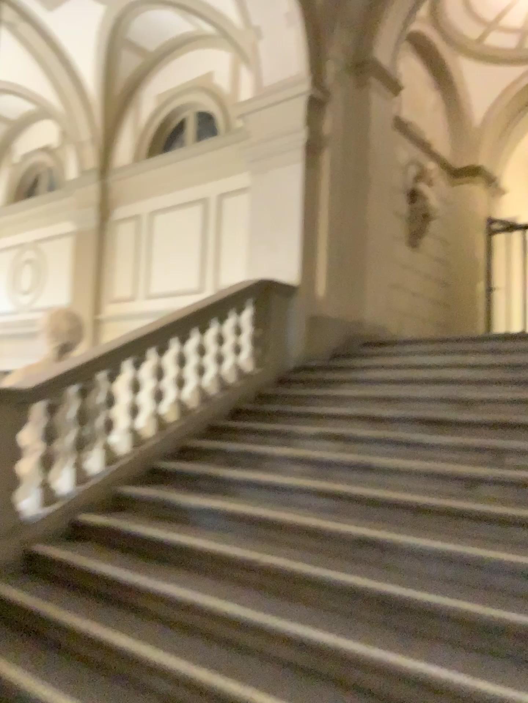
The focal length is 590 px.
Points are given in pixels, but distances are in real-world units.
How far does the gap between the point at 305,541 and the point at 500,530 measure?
0.97m

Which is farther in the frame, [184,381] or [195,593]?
[184,381]

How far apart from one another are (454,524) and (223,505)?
1342 millimetres

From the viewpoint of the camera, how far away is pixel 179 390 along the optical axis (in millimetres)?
4941

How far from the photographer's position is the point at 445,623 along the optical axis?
2408 mm

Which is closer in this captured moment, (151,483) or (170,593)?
(170,593)

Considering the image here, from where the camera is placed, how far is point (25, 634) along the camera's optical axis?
9.90ft

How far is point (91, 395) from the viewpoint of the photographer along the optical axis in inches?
167

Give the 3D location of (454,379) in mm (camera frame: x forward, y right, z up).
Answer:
(4828, 1530, -240)

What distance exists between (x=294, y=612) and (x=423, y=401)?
2.33 meters

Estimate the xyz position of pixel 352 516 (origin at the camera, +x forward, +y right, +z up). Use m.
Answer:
(3.28, 0.48, -0.92)

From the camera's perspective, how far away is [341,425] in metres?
4.41

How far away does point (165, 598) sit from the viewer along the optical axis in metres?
2.89

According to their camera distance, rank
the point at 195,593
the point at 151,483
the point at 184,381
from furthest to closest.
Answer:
the point at 184,381
the point at 151,483
the point at 195,593

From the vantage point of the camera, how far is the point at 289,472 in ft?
12.7

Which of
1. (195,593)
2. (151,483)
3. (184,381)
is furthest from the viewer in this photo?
(184,381)

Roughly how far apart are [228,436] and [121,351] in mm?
1084

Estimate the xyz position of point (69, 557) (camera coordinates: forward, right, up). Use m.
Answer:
(3.31, -1.09, -1.16)

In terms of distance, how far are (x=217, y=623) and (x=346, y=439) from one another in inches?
74.1

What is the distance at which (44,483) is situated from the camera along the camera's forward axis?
3.88 m

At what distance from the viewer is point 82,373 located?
13.8 ft

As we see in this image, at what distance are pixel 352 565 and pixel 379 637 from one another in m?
0.51
